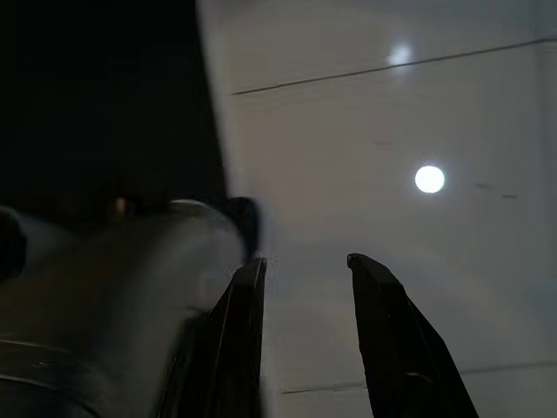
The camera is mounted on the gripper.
pixel (x=438, y=378) depth: 68 mm
pixel (x=220, y=112) camera distance: 627 mm
pixel (x=253, y=218) depth from viewpoint: 611 mm
distance from camera to pixel (x=196, y=205): 270 mm
estimated depth of pixel (x=263, y=111): 625 mm
depth of pixel (x=204, y=77): 629 mm
